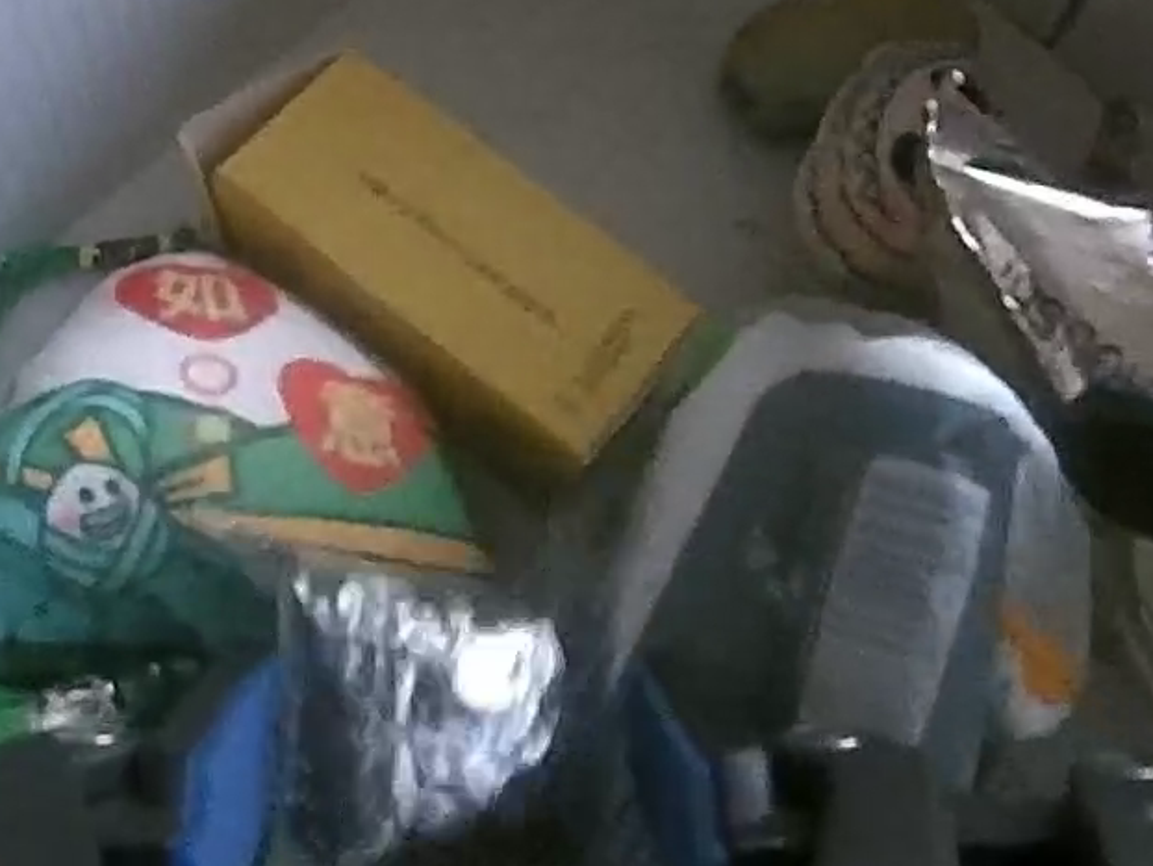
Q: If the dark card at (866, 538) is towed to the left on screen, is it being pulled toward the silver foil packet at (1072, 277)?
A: No.
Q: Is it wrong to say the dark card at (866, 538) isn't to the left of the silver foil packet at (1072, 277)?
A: Yes.
